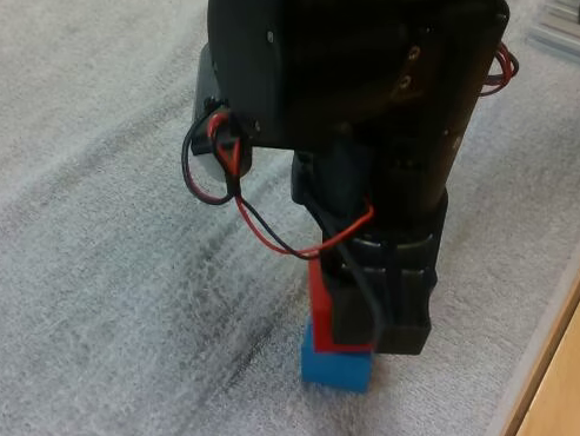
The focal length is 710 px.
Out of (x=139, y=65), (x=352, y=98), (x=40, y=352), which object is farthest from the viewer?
(x=139, y=65)

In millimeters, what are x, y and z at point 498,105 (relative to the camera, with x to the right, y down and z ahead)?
(186, -100, 638)

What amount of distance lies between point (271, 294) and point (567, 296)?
20.8 cm

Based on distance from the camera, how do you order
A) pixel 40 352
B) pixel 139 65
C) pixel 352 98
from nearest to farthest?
pixel 352 98
pixel 40 352
pixel 139 65

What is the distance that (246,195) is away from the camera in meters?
0.567

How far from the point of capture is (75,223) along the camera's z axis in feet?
1.794

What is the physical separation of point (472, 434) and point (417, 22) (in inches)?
11.52

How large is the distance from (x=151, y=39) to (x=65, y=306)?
0.997 feet

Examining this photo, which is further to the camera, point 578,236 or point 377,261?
point 578,236

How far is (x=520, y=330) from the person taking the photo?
49.0cm

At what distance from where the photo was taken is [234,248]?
1.756ft

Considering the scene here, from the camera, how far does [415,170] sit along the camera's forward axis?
0.966 ft

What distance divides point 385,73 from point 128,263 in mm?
327

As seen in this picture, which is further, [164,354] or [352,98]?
[164,354]

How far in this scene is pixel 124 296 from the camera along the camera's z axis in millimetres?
506

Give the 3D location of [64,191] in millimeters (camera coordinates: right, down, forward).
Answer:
(-177, -21, 567)

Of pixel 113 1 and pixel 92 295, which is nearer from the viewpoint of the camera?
pixel 92 295

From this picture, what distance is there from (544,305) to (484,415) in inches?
3.85

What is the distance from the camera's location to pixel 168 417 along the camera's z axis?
450mm

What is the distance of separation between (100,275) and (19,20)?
325 mm

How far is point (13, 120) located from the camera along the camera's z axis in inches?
24.22

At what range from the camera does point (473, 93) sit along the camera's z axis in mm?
271

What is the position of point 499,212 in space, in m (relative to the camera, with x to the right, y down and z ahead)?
(0.163, -0.004, 0.557)
